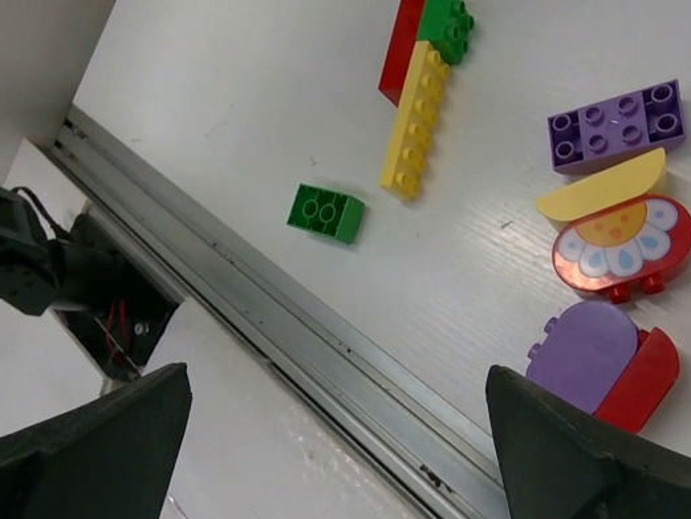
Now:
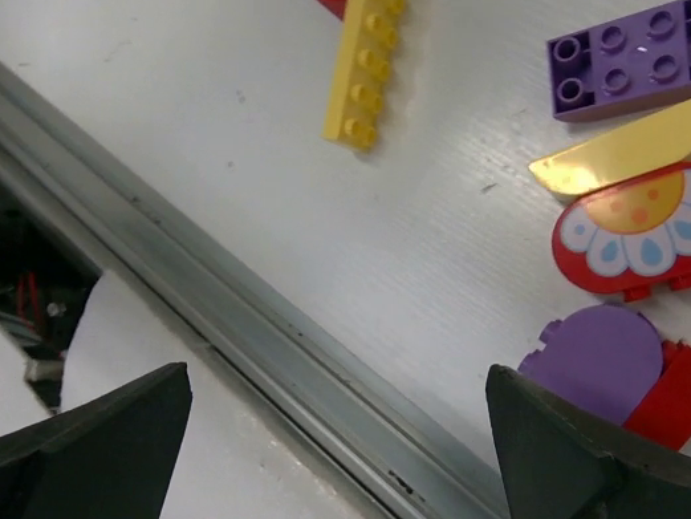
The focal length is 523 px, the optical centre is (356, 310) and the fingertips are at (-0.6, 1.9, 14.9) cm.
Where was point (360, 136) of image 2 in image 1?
[407, 186]
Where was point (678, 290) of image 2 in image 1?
[649, 294]
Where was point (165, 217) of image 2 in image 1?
[239, 257]
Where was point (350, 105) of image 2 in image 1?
[401, 163]
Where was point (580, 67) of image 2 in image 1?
[571, 135]
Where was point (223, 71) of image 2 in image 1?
[300, 142]
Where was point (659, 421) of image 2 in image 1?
[635, 388]
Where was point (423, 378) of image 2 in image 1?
[451, 378]
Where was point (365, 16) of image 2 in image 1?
[415, 101]
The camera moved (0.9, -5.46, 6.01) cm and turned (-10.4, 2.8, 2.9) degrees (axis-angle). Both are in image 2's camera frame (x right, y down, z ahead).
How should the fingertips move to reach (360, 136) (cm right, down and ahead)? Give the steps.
Same point in image 1: (407, 186)
Lens distortion: small
With the camera's turn undone = (407, 186) rotated by (10.4, -2.8, -2.9) degrees = (374, 79)
Disparity in y = 79 - 136 = -57 px
Pixels from centre = 79 - 310 = -231 px
Depth = (focal length · move down - pixels from centre · move ahead) / disparity = (523 · (-5.46) - (-231) · 6.01) / (-57) = (-2855.58 - (-1388.31)) / (-57) = -1467.27 / (-57) = 25.7 cm
Right of the camera = (x - centre x) · depth / focal length = (360 - 356) · 25.7 / 523 = 0.2 cm
Down from the camera = (y - centre y) · depth / focal length = (136 - 310) · 25.7 / 523 = -8.6 cm
Offset = (right, down, depth) - fingertips = (0.2, -8.6, 25.7) - (-0.6, 1.9, 14.9) = (0.8, -10.5, 10.8) cm
Is that point where the fingertips would close? no
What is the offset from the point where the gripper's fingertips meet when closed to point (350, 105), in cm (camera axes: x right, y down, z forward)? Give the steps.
Same point in image 1: (401, 163)
Lens distortion: small
With the camera's turn undone = (401, 163) rotated by (10.4, -2.8, -2.9) degrees = (367, 53)
Disparity in y = 53 - 105 = -52 px
Pixels from centre = 53 - 310 = -257 px
Depth = (focal length · move down - pixels from centre · move ahead) / disparity = (523 · (-5.46) - (-257) · 6.01) / (-52) = (-2855.58 - (-1544.57)) / (-52) = -1311.01 / (-52) = 25.2 cm
Right of the camera = (x - centre x) · depth / focal length = (350 - 356) · 25.2 / 523 = -0.3 cm
Down from the camera = (y - centre y) · depth / focal length = (105 - 310) · 25.2 / 523 = -9.9 cm
Offset = (right, down, depth) - fingertips = (-0.3, -9.9, 25.2) - (-0.6, 1.9, 14.9) = (0.3, -11.8, 10.3) cm
Is that point where the fingertips would close? no
